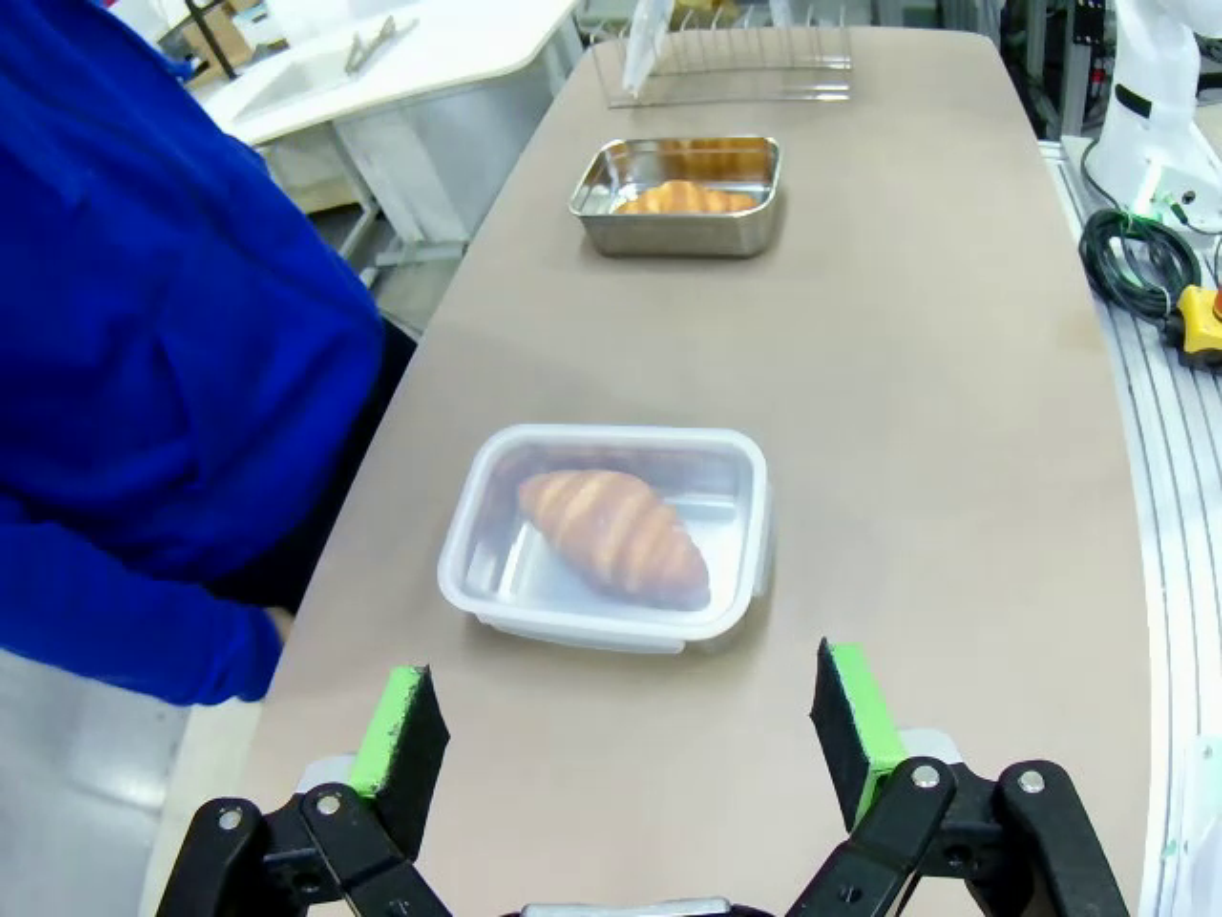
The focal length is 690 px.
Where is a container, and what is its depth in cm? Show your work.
Pixel: (503, 574)
Opposite edges: (449, 531), (769, 545)
Apparent span = sqrt((769 - 449)**2 + (545 - 531)**2) = 320 px
True span ~ 19.5 cm
Distance from the camera = focal length * true span / apparent span = 690 * 19.5 / 320 = 42.0 cm
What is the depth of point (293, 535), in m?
0.55
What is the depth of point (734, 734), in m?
0.37
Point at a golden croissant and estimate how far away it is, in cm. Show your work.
Pixel: (604, 520)
Opposite edges: (582, 576), (658, 495)
Apparent span = sqrt((658 - 582)**2 + (576 - 495)**2) = 111 px
True span ~ 6.9 cm
Distance from the camera = focal length * true span / apparent span = 690 * 6.9 / 111 = 42.9 cm
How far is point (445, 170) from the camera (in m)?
1.94
